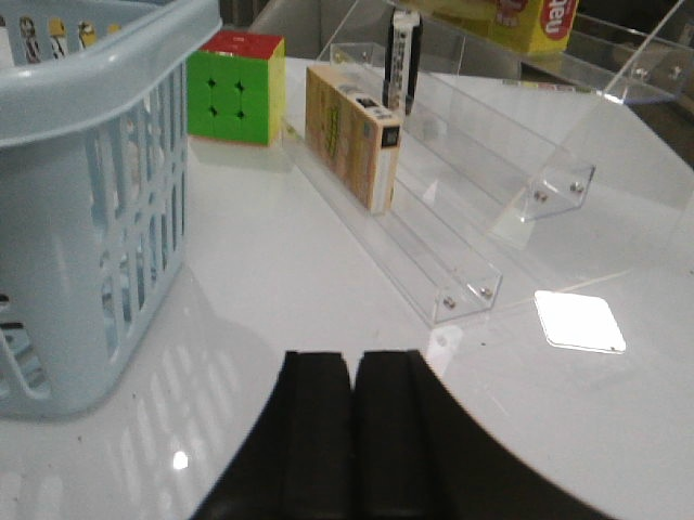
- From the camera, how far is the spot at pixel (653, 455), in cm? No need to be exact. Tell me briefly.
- The depth of the spot at pixel (653, 455) is 29 centimeters.
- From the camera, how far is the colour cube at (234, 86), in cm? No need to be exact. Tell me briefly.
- The depth of the colour cube at (234, 86) is 54 centimeters.
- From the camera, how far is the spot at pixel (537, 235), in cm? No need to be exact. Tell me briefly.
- The depth of the spot at pixel (537, 235) is 47 centimeters.
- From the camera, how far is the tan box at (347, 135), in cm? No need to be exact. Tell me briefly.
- The depth of the tan box at (347, 135) is 48 centimeters.
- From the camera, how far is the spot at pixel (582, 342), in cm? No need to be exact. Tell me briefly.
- The depth of the spot at pixel (582, 342) is 36 centimeters.
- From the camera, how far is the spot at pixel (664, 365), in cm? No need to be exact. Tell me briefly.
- The depth of the spot at pixel (664, 365) is 35 centimeters.
